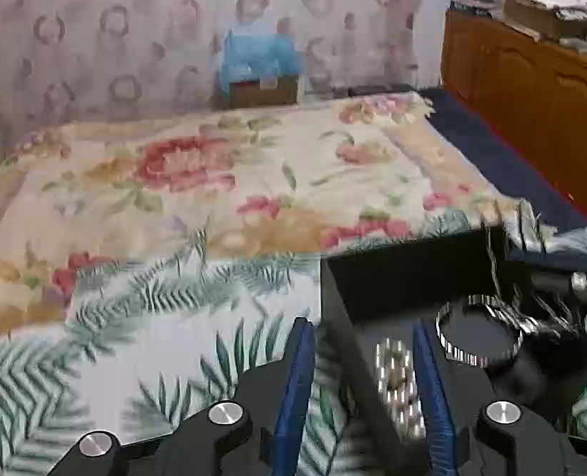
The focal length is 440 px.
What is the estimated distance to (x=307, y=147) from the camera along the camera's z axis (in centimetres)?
114.0

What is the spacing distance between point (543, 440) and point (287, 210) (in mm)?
832

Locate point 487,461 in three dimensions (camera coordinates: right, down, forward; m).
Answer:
(0.033, 0.041, 0.066)

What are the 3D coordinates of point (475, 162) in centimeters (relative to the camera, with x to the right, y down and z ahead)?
(46.9, -19.7, 105.4)

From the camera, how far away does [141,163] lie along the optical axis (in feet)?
3.581

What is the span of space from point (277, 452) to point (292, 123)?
48.36 inches

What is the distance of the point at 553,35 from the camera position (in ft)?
4.451

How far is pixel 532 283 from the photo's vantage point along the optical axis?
17.8cm

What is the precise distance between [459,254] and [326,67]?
1.910 meters

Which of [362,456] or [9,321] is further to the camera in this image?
[9,321]

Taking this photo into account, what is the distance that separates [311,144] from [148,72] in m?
1.111

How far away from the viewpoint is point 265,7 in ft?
5.905

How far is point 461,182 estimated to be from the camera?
976 mm

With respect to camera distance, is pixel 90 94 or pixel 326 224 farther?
pixel 90 94

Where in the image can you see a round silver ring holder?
(475, 334)

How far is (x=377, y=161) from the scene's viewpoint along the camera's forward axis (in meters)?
1.065

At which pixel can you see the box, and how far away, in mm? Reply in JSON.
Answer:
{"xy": [366, 277], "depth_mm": 270}

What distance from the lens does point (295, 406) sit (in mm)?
87

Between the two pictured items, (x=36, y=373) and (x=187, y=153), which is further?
(x=187, y=153)
